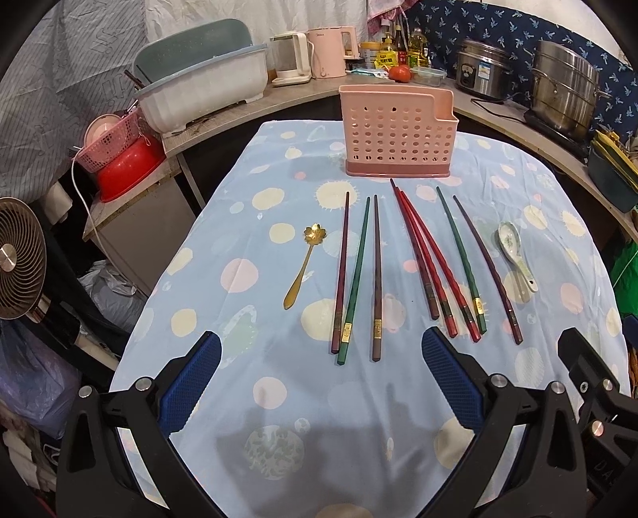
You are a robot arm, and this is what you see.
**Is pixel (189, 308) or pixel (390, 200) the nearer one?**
pixel (189, 308)

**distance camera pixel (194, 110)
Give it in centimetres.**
53.2

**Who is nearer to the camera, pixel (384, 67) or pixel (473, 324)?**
pixel (473, 324)

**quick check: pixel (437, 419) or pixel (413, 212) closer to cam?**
pixel (437, 419)

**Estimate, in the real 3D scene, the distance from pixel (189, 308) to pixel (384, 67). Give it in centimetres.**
118.3

